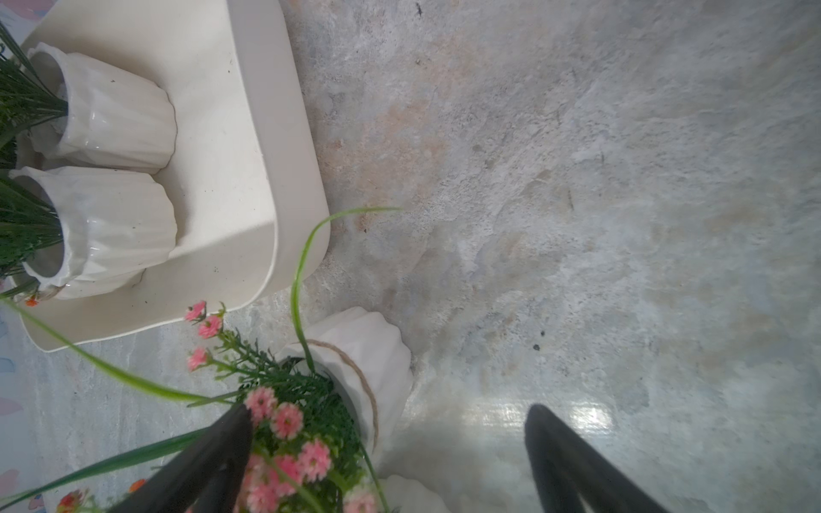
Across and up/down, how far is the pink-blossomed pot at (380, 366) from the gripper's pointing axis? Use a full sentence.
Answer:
To center the pink-blossomed pot at (380, 366) on the tool axis, the gripper moves 0.8 cm to the left and 3.6 cm down.
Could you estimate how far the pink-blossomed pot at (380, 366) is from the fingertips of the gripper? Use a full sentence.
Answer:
The pink-blossomed pot at (380, 366) lies roughly 6.8 cm from the fingertips.
